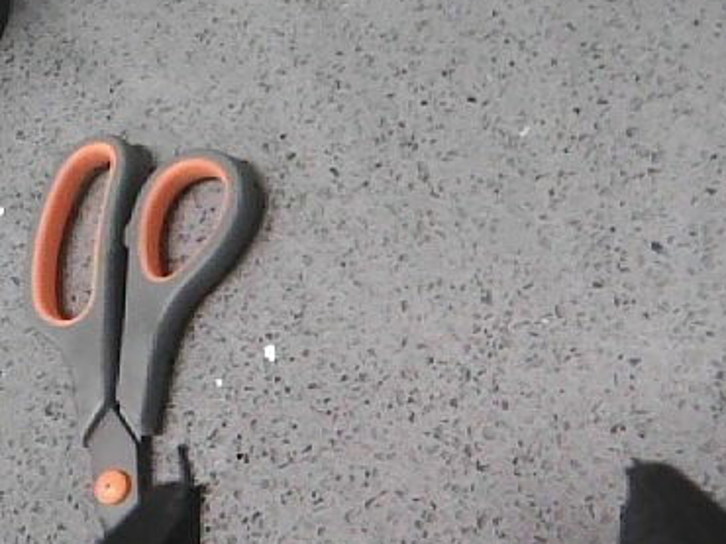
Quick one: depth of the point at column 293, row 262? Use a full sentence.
The point at column 293, row 262 is at a depth of 300 millimeters.
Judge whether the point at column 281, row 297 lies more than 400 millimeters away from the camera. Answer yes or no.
No
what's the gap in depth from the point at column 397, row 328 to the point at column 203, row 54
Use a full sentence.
From the viewpoint, the point at column 203, row 54 is farther than the point at column 397, row 328 by approximately 69 millimeters.
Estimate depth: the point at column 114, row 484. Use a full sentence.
The distance from the camera to the point at column 114, row 484 comes out to 279 millimeters.
